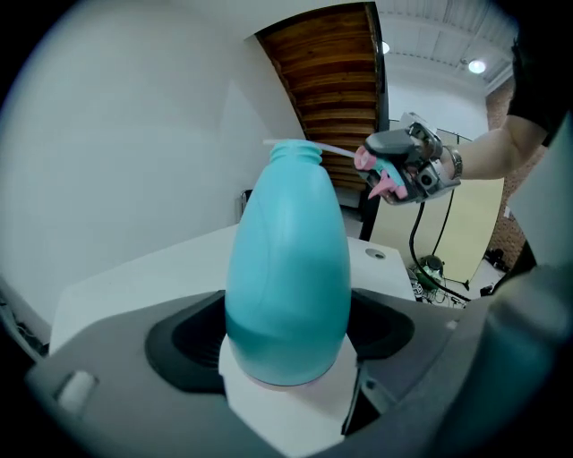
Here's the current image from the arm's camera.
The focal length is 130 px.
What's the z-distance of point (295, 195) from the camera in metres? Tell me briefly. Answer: Roughly 0.07 metres.
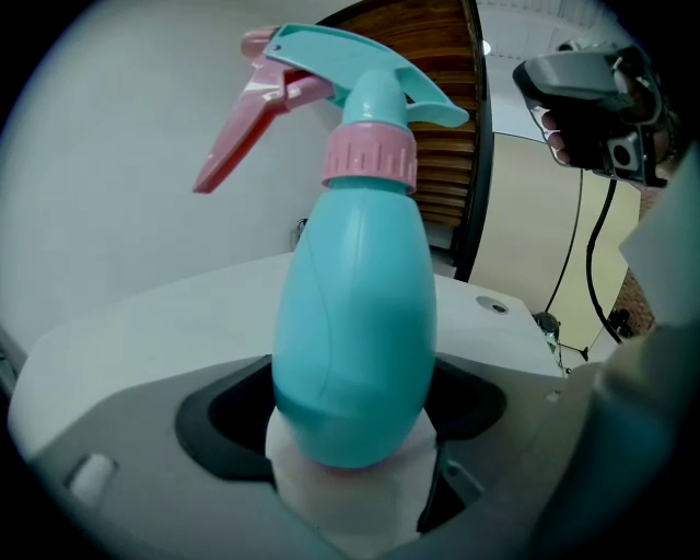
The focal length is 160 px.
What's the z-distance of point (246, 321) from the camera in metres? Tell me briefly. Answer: Roughly 0.20 metres.
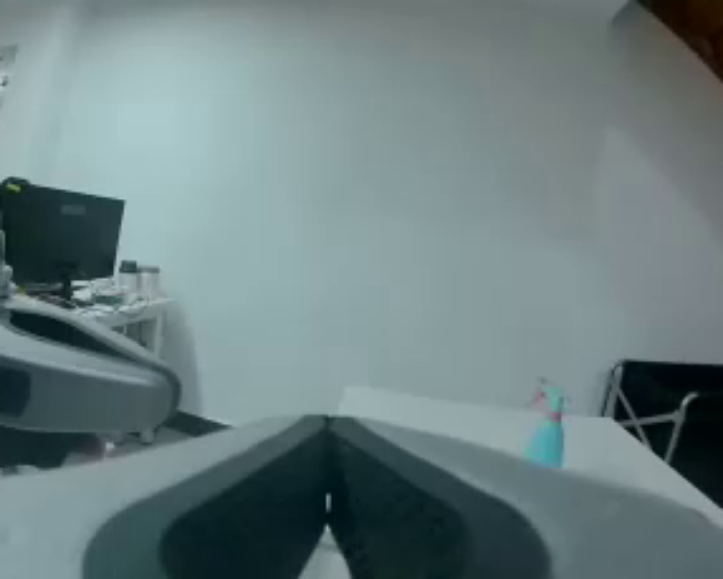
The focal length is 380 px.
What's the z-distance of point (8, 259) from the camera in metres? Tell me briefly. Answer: Roughly 1.00 metres.
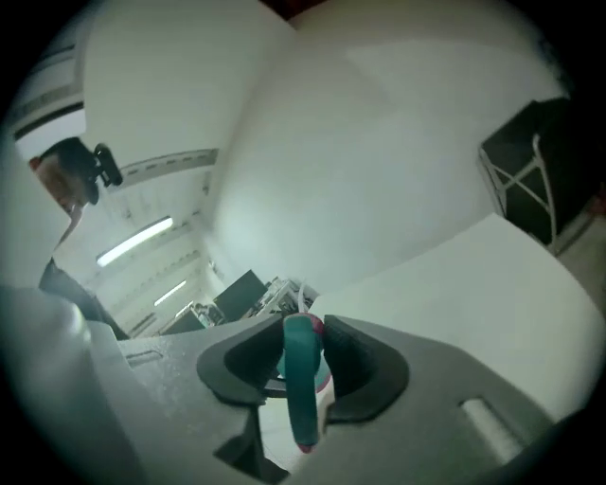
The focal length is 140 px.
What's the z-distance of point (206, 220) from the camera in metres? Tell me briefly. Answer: Roughly 2.51 metres.
